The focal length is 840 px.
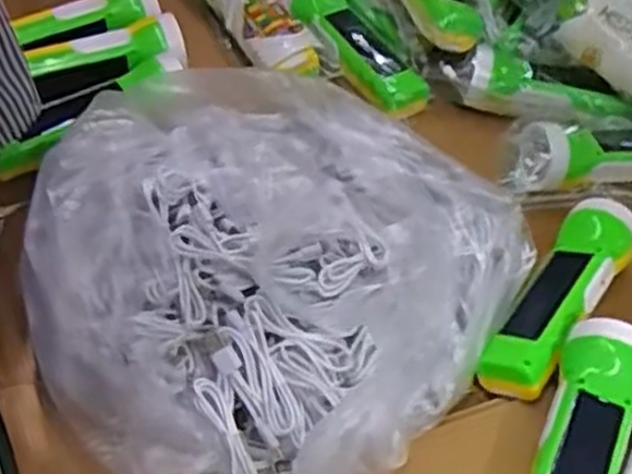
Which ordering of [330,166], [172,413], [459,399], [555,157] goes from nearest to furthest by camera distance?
[172,413]
[459,399]
[330,166]
[555,157]

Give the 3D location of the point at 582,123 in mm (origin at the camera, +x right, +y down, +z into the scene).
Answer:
(224, -95, 737)

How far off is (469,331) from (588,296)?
0.100m

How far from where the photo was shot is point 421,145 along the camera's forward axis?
0.599m

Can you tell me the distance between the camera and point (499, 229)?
545mm

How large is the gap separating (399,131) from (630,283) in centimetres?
20.2

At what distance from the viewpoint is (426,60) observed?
30.84 inches

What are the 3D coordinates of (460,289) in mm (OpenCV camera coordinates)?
(90, 33, 533)

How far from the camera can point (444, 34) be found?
71.8 centimetres

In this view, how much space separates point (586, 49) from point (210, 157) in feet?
1.135

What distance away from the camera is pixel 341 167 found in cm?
59.6

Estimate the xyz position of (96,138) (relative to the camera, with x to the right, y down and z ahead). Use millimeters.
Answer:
(-143, -63, 541)

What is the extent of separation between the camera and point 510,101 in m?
0.738

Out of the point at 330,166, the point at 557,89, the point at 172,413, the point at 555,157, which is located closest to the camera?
the point at 172,413

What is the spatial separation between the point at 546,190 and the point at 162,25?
0.346 metres

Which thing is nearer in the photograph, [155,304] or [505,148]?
[155,304]

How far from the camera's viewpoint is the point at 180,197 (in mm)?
537

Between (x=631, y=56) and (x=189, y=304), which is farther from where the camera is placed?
(x=631, y=56)

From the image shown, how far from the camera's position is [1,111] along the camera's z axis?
587 mm

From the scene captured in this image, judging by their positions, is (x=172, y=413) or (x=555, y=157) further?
(x=555, y=157)

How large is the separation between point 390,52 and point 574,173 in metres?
0.200

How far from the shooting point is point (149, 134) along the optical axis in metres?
0.566

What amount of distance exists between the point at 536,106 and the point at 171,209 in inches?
14.09
